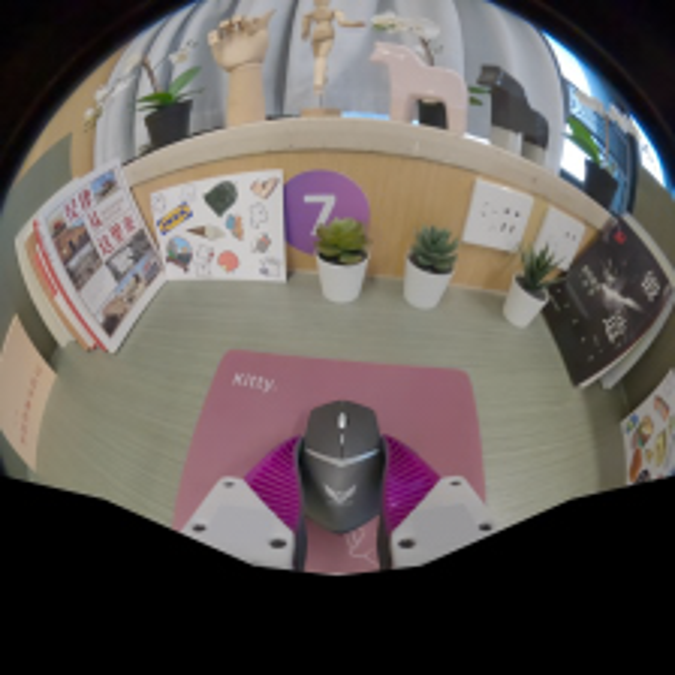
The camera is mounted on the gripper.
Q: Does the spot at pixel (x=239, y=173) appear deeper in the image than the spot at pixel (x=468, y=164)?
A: Yes.
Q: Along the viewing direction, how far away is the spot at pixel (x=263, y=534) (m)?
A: 0.065
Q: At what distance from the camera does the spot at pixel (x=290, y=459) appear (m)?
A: 0.121
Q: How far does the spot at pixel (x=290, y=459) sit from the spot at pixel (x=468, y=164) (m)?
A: 0.324
